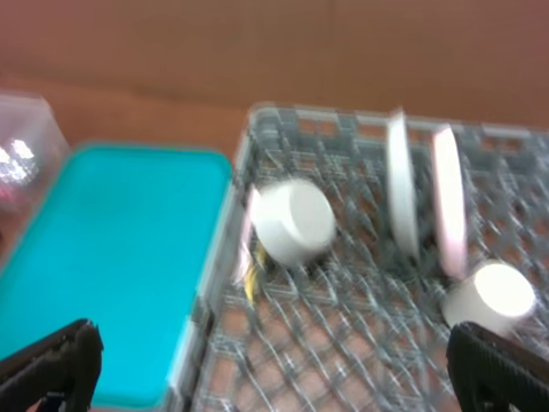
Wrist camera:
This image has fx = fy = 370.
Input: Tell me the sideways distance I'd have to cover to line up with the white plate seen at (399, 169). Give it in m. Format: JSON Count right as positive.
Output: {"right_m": 0.132}
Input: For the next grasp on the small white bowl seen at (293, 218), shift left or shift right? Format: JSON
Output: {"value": "right"}
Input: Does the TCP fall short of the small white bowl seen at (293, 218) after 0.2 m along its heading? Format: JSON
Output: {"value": true}
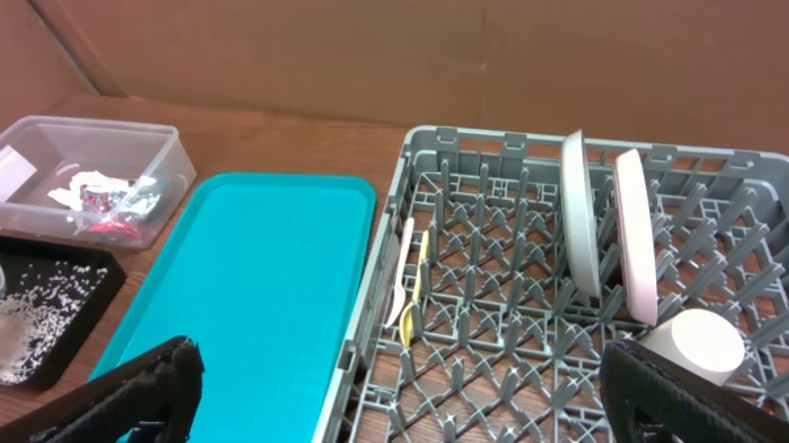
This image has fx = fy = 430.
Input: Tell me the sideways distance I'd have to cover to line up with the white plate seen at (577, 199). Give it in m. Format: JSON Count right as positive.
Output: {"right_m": 0.162}
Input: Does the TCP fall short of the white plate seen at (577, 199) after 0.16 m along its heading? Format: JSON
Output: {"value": true}
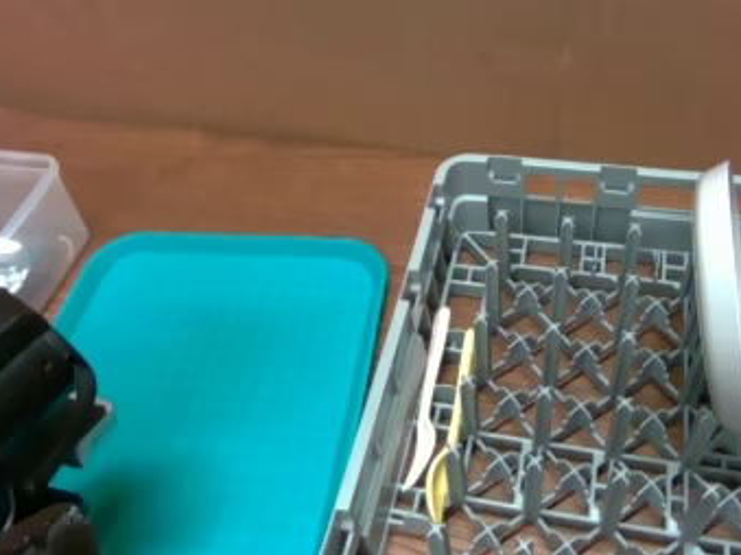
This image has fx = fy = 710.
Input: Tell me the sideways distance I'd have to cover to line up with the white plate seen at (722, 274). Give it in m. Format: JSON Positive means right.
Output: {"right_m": 0.162}
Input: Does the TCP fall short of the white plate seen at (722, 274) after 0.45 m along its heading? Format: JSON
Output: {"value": false}
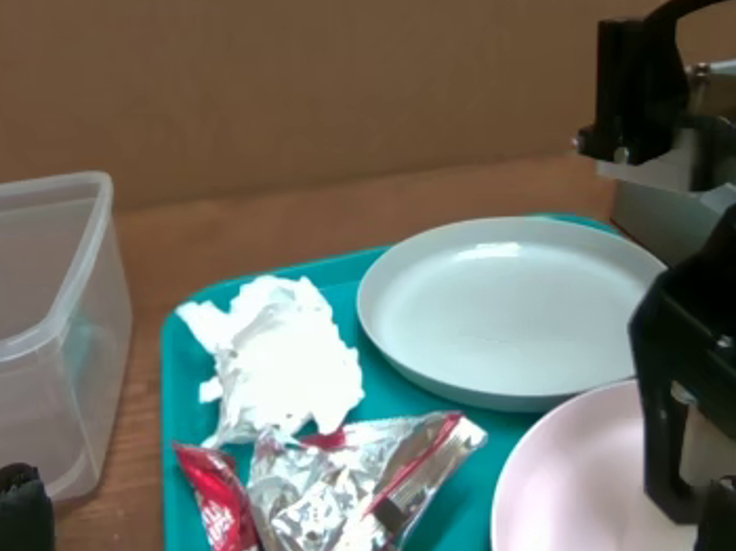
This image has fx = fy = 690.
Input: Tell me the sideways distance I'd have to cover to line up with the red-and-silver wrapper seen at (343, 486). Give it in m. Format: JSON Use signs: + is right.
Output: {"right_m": -0.013}
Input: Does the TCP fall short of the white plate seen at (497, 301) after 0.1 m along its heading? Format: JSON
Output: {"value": true}
